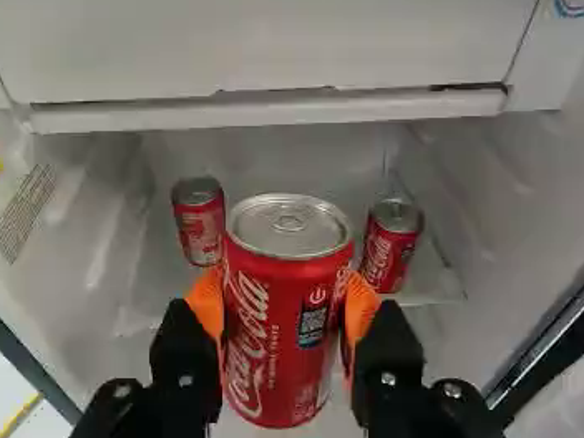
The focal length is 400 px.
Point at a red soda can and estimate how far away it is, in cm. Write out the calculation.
Pixel: (395, 221)
Edge pixels: (365, 236), (410, 253)
Span in the image = √((410 − 365)² + (253 − 236)²) = 48 px
Real span ≈ 4.9 cm
Distance from the camera = focal length × real span ÷ span in the image = 400 × 4.9 ÷ 48 = 40.8 cm
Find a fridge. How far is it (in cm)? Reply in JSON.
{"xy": [540, 50], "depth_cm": 26.5}
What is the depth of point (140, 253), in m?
0.516
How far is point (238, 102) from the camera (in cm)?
27.4
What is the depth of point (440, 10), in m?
0.238
